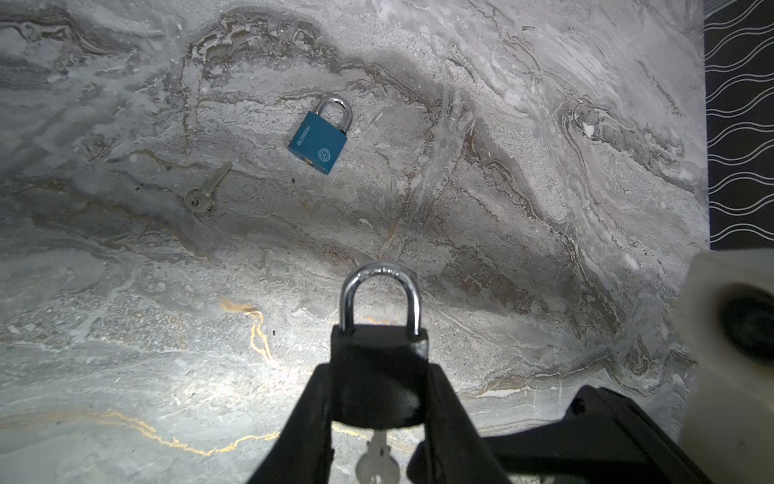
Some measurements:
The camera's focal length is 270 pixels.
<question>What is the distance between the silver key near column 197, row 199 and the padlock near column 318, row 142, measured point to point in inches?</question>
<answer>4 inches or so.</answer>
<question>How far is the silver key near column 197, row 199 from where the picture was taken in inches?</question>
<answer>The silver key near column 197, row 199 sits about 8 inches away.</answer>
